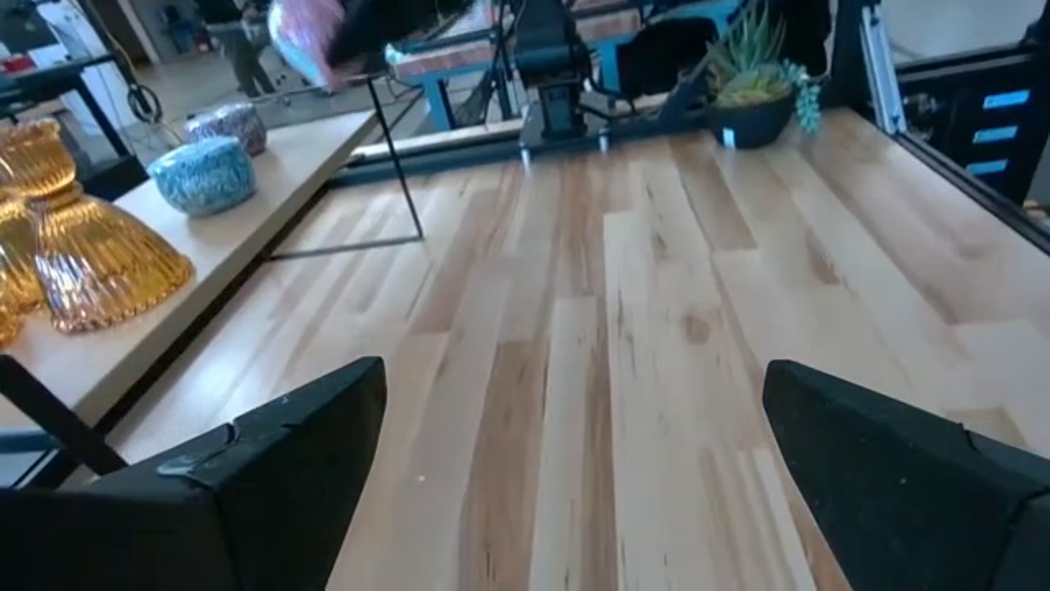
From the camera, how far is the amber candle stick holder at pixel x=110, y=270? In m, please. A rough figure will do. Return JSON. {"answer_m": 0.26}
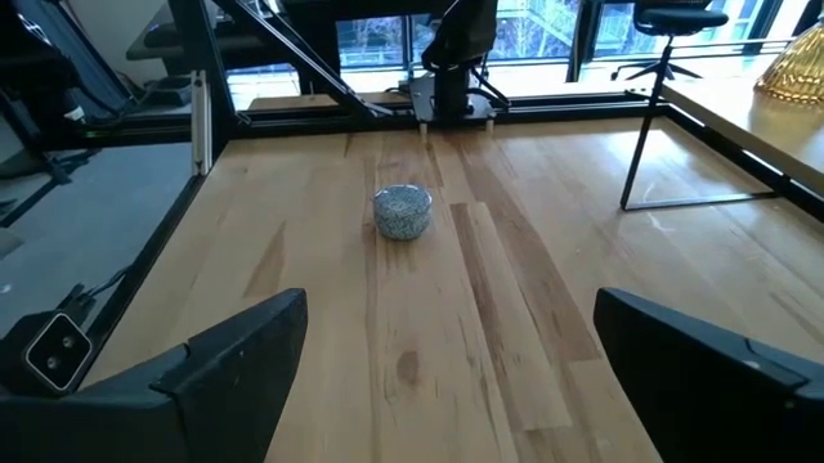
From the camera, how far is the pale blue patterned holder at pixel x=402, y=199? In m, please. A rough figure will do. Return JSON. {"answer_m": 0.44}
